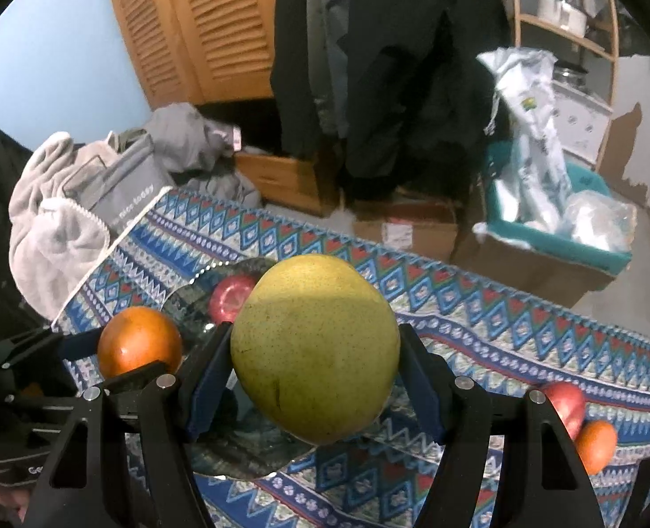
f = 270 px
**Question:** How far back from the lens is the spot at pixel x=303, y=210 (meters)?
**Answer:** approx. 0.907 m

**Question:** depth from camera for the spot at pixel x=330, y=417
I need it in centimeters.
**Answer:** approx. 7.9 cm

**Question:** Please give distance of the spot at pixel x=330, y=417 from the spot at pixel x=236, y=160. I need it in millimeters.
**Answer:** approx. 944 mm

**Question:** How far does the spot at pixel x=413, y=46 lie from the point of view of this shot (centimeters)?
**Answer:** approx. 31.8 cm

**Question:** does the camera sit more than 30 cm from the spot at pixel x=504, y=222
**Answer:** yes

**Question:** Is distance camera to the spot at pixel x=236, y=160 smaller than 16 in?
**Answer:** no

